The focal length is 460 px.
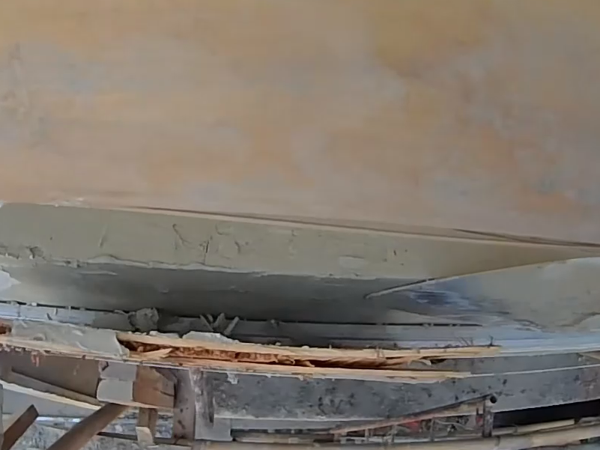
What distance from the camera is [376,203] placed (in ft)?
0.606

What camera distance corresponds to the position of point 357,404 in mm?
2316

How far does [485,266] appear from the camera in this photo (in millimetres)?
166

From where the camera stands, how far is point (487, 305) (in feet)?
0.644

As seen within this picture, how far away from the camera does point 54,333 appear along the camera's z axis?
126mm
